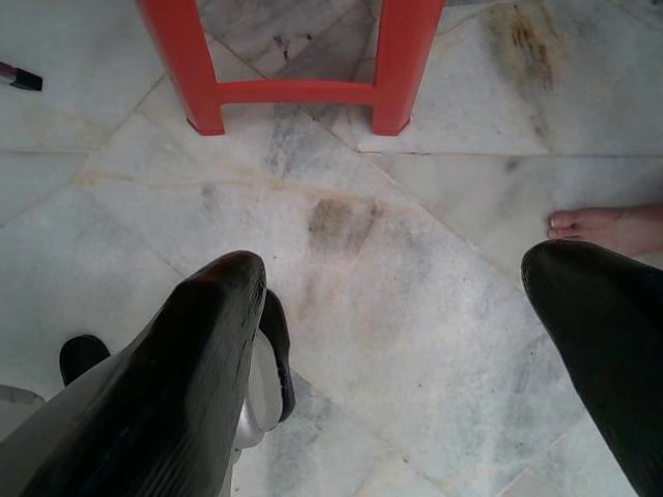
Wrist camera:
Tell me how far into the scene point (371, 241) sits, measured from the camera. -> 64.7 cm
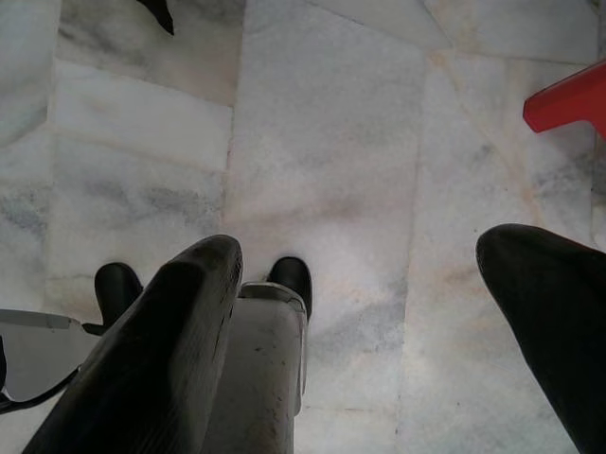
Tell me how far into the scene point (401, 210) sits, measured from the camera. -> 64.3 cm
